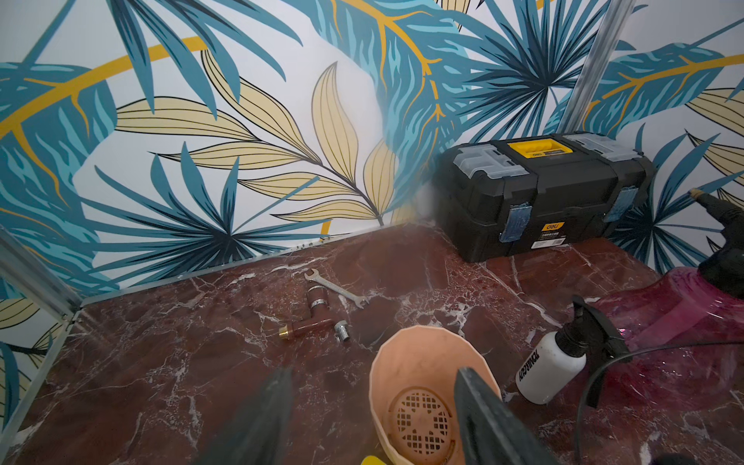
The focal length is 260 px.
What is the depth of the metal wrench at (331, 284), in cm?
54.0
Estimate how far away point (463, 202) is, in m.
0.525
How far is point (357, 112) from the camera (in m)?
0.515
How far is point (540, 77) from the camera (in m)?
0.618
